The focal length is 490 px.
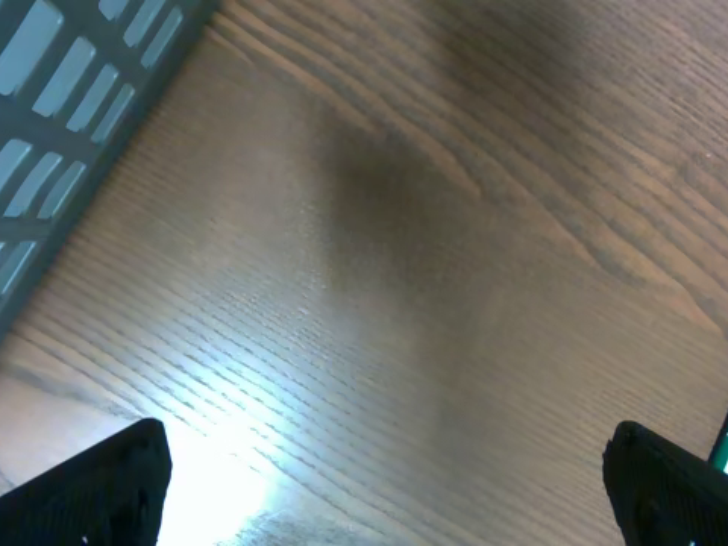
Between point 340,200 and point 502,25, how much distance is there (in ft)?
0.427

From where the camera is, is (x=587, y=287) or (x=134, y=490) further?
(x=587, y=287)

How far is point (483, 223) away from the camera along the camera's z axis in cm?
26.0

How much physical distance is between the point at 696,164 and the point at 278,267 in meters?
0.239

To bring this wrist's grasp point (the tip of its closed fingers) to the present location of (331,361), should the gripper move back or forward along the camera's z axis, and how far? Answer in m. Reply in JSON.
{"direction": "forward", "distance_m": 0.161}

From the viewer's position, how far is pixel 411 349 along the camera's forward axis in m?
0.258

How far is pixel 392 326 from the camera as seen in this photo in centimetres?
25.7

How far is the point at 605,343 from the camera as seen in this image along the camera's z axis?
0.264 m

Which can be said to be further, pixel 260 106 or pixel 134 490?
pixel 260 106

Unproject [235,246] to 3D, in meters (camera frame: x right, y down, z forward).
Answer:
(-0.065, -0.013, 0.253)

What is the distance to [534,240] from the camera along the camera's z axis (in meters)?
0.262

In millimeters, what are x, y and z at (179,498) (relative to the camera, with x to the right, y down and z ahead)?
(-93, 114, 252)

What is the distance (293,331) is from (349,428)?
0.191 ft

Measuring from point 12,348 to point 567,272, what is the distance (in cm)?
28.6

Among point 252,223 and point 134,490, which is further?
point 252,223

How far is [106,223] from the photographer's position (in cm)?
25.0

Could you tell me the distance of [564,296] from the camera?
0.863ft

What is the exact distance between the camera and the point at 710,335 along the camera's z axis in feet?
0.879

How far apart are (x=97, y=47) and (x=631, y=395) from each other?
0.956ft

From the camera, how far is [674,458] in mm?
73

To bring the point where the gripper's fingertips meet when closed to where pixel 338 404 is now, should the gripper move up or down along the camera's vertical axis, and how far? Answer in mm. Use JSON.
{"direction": "down", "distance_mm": 34}

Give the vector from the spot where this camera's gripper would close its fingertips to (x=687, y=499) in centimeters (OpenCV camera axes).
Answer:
(4.3, -0.1, -2.8)

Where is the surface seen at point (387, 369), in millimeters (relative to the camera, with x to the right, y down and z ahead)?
(12, 50, 257)

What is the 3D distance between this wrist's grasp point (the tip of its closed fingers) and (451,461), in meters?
0.182

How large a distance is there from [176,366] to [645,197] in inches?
10.47
